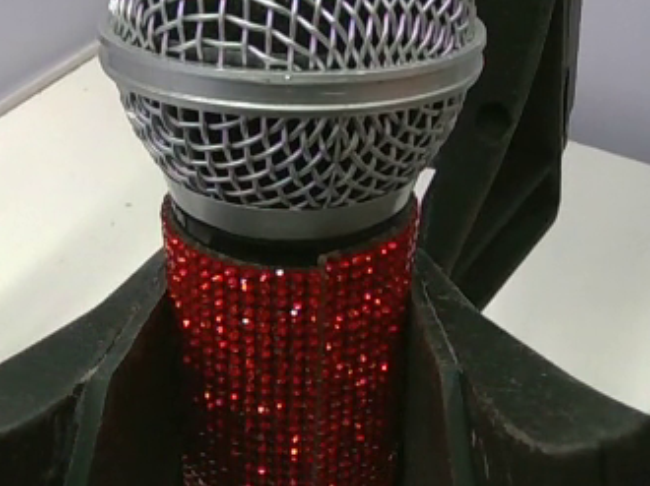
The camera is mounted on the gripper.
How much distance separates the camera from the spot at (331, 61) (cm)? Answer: 8.3 centimeters
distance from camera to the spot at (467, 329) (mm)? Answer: 103 millimeters
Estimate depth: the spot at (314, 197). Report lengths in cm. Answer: 9.4 centimeters
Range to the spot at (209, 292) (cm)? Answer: 10.4 centimeters
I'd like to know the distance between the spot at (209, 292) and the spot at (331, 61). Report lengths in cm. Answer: 3.7 centimeters
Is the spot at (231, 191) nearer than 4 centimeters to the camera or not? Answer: no
